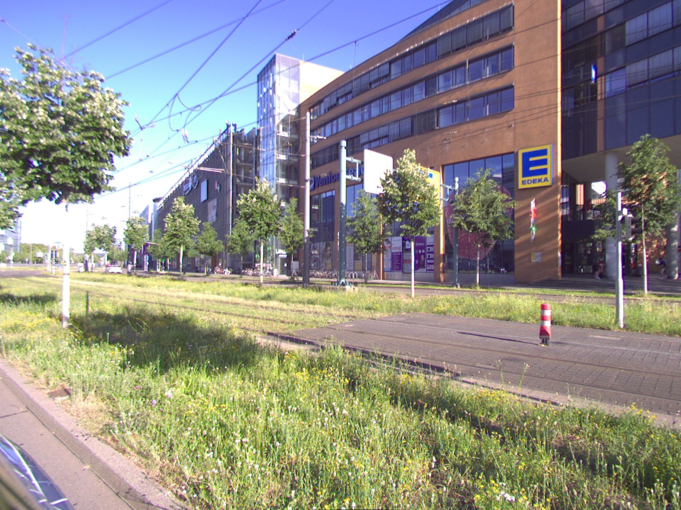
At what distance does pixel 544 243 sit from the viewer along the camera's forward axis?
3124 centimetres

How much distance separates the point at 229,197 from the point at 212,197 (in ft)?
39.3

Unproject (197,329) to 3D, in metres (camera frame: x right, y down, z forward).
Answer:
(-3.37, 1.71, 10.22)

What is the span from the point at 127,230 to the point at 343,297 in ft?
101

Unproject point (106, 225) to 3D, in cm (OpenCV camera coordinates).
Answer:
(-2665, -332, 4992)

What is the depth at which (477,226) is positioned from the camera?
88.9 ft

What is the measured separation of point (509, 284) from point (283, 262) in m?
37.4

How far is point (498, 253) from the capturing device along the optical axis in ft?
124

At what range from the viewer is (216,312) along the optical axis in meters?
15.5

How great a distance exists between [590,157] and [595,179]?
10128mm

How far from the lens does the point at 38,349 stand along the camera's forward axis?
666 cm

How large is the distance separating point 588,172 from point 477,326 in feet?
110

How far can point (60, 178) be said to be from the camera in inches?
326

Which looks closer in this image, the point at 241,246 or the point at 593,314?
the point at 593,314

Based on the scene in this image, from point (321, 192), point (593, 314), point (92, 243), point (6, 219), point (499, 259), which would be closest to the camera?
point (593, 314)

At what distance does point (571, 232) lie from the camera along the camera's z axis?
3502 cm

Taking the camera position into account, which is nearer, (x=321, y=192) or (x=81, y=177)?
(x=81, y=177)

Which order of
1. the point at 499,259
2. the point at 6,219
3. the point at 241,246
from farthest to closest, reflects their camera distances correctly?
the point at 241,246
the point at 499,259
the point at 6,219

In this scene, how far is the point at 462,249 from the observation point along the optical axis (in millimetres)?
36600

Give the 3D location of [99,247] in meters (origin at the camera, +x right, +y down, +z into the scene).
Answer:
(-27.33, -0.76, 49.68)

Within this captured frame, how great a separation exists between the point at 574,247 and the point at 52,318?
36.0 m

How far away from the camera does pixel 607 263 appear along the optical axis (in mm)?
30718
